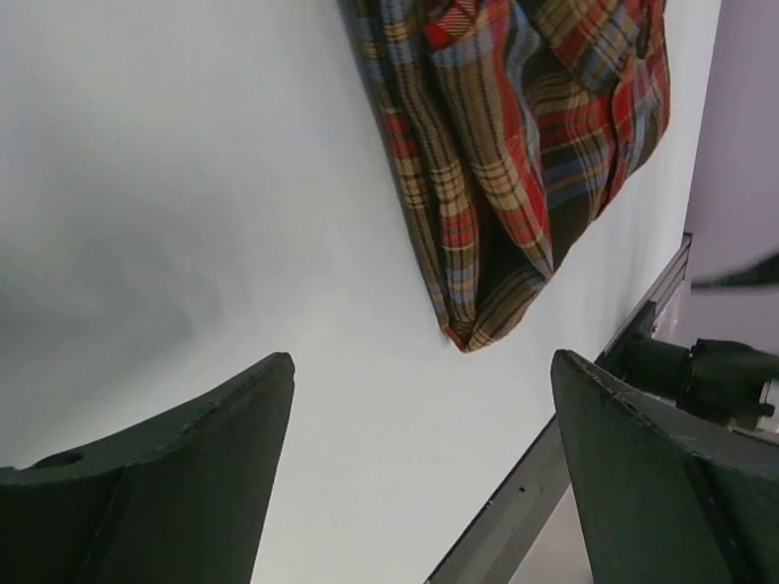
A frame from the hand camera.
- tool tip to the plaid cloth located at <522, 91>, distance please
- About 129 mm.
